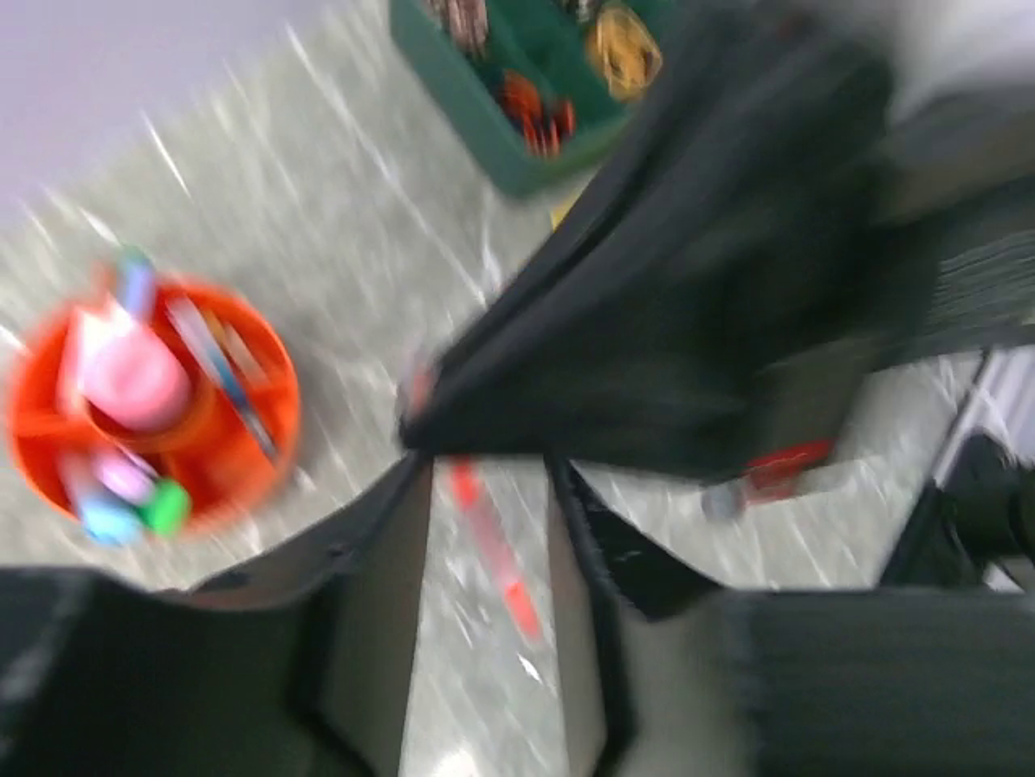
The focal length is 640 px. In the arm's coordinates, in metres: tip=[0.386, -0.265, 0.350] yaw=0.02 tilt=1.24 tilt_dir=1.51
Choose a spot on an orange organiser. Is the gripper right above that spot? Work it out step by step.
Orange organiser: pixel (206, 452)
Spot straight below the gripper: (401, 572)
Offset right in the image ≈ -0.127 m
Offset up in the image ≈ 0.062 m
Image right, in the arm's axes = (cos(yaw), sin(yaw)) = (cos(0.02), sin(0.02)) = (1.000, 0.020)
Image up, in the arm's axes = (-sin(yaw), cos(yaw)) = (-0.020, 1.000)
Move = offset right × image right + offset up × image up = -0.127 × (1.000, 0.020) + 0.062 × (-0.020, 1.000) = (-0.128, 0.059) m
Target = tip + move = (0.386, -0.265) + (-0.128, 0.059) = (0.258, -0.206) m
Length of the move = √((-0.128)² + 0.059²) = 0.141 m
Lined up (within 0.02 m)? 0.141 ≥ 0.02, so no
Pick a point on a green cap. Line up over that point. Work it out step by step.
Green cap: pixel (167, 510)
Spot straight below the gripper: (401, 572)
Offset right in the image ≈ -0.127 m
Offset up in the image ≈ 0.018 m
Image right, in the arm's axes = (cos(yaw), sin(yaw)) = (cos(0.02), sin(0.02)) = (1.000, 0.020)
Image up, in the arm's axes = (-sin(yaw), cos(yaw)) = (-0.020, 1.000)
Move = offset right × image right + offset up × image up = -0.127 × (1.000, 0.020) + 0.018 × (-0.020, 1.000) = (-0.127, 0.015) m
Target = tip + move = (0.386, -0.265) + (-0.127, 0.015) = (0.259, -0.250) m
Length of the move = √((-0.127)² + 0.015²) = 0.128 m
Lined up before the move (within 0.02 m)? 0.128 ≥ 0.02, so no
